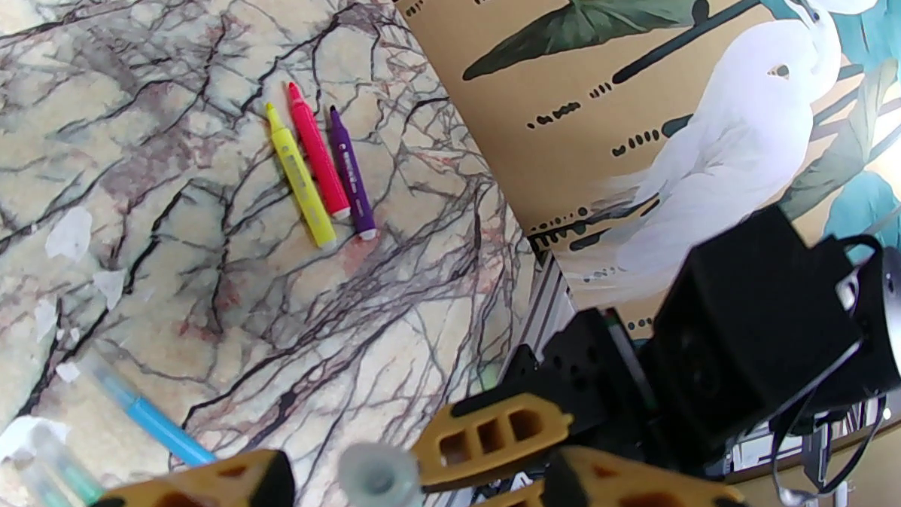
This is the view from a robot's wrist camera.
- Is the red pen seen at (336, 200) to the left or right of the gripper in the image?
= left
- Which sideways direction, as seen in the image, moves the gripper away from the purple pen seen at (342, 152)?
= right
- The red pen seen at (336, 200) is the target. Does the blue pen seen at (142, 412) need to go farther from the camera or closer to it to reach it? Answer with one word.
= farther
- The purple pen seen at (342, 152) is fixed. To meet it, should the blue pen seen at (142, 412) go farther from the camera or closer to the camera? Reply with one of those two words.
= farther
- Toward which side of the frame must the red pen seen at (336, 200) be moved to get to the blue pen seen at (142, 412)? Say left or right.
= left
- To get the blue pen seen at (142, 412) onto the red pen seen at (336, 200), is the required image direction down or up?
= up
